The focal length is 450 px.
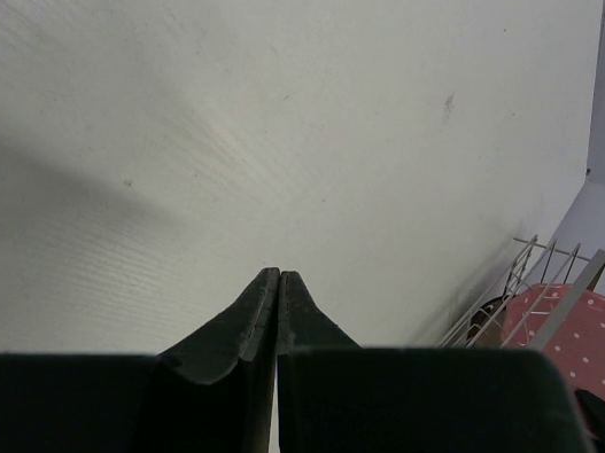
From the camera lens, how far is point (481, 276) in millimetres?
602

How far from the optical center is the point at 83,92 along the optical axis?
0.150 meters

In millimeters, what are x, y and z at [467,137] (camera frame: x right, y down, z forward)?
(141, -77, 384)

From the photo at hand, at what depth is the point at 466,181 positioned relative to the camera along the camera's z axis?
42.4 cm

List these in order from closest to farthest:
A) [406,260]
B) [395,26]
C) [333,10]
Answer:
[333,10] → [395,26] → [406,260]

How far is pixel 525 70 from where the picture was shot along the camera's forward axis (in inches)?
16.29

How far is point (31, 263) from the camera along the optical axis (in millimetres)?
161

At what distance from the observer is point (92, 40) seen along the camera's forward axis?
0.475 ft

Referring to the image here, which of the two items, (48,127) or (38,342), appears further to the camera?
(38,342)

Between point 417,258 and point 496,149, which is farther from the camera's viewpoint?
point 496,149

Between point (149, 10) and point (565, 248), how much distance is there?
37.11 inches

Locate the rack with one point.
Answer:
(543, 279)

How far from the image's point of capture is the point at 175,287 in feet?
0.710

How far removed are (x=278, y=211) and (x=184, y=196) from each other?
6.4 cm

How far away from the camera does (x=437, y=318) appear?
53.8 centimetres

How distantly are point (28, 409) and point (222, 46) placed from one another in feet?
0.565

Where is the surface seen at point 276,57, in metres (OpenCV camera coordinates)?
(-0.012, -0.076, 0.202)

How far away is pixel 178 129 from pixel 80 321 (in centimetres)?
9.0
